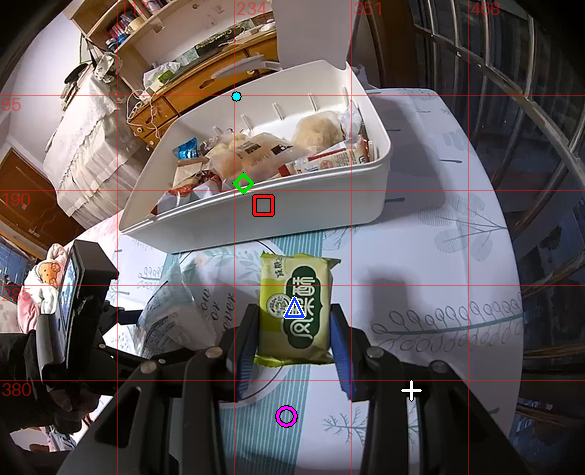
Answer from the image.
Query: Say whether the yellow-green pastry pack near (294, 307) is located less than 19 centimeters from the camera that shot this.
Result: Yes
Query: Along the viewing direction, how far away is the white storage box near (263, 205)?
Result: 17.4 centimeters
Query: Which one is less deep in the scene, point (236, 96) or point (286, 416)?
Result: Point (286, 416)
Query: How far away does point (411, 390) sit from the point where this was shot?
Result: 6.0 centimeters
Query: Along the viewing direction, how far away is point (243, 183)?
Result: 21.0 centimeters
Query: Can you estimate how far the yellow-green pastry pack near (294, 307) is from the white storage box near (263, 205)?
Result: 9.3 centimeters
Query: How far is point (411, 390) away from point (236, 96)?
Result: 39.8 centimeters
